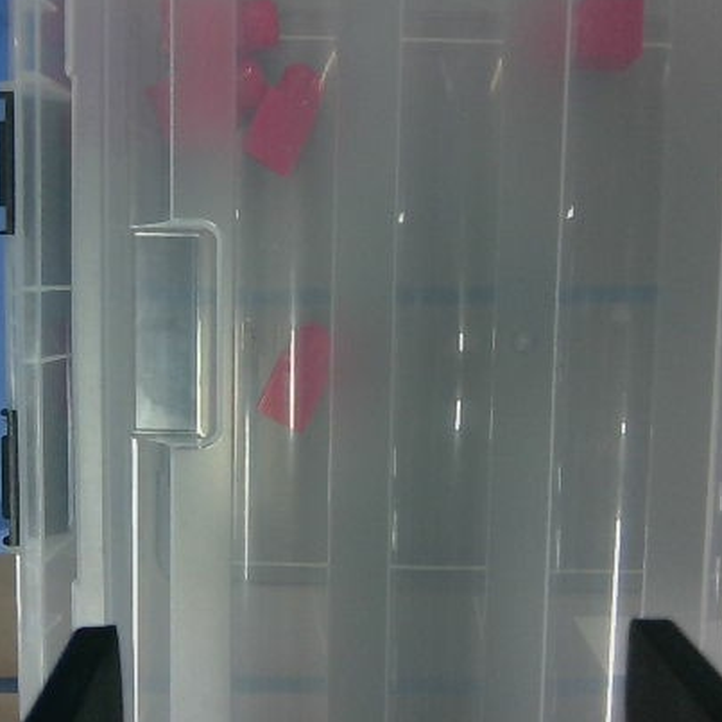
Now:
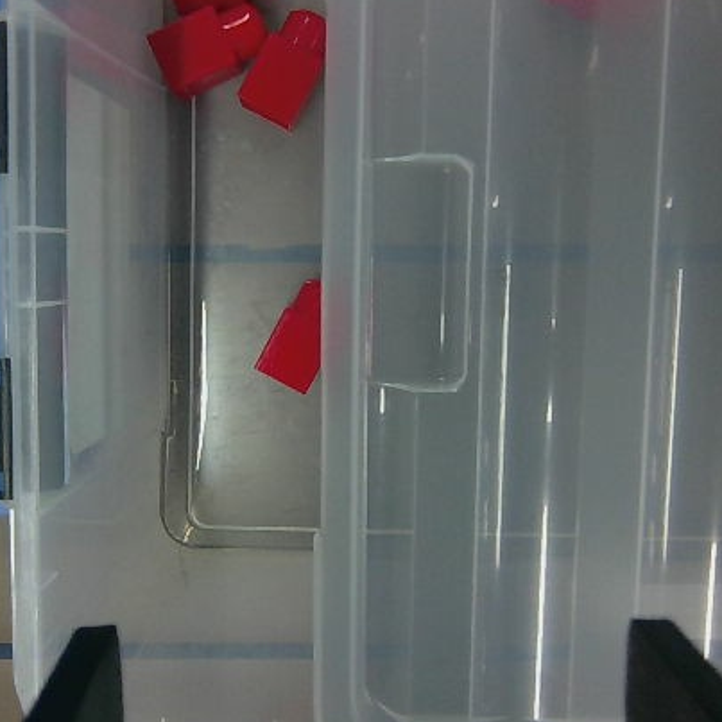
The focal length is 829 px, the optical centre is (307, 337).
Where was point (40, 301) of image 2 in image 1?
[45, 357]
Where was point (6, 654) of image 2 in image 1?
[11, 689]
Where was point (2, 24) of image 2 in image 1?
[9, 94]
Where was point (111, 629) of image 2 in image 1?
on the gripper
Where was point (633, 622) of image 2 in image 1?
on the gripper
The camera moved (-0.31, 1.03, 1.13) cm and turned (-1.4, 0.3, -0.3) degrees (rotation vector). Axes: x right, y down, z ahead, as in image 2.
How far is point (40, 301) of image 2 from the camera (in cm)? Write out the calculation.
Same point in image 1: (45, 357)
Lens distortion: small
Corrected for the turn = (45, 357) rotated by (1.4, -0.3, 0.3) degrees = (40, 335)
Disparity in y = 335 - 301 = 34 px
Pixels from centre = 335 - 337 = -2 px
Depth = (focal length · move down - pixels from centre · move ahead) / disparity = (829 · 1.03 - (-2) · 1.13) / 34 = (853.87 - (-2.26)) / 34 = 856.13 / 34 = 25.2 cm
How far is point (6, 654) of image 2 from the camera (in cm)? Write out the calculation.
Same point in image 1: (11, 689)
Lens distortion: small
Corrected for the turn = (11, 689) rotated by (1.4, -0.3, 0.3) degrees = (7, 664)
Disparity in y = 664 - 654 = 10 px
Pixels from centre = 664 - 337 = 327 px
Depth = (focal length · move down - pixels from centre · move ahead) / disparity = (829 · 1.03 - 327 · 1.13) / 10 = (853.87 - 369.51) / 10 = 484.36 / 10 = 48.4 cm
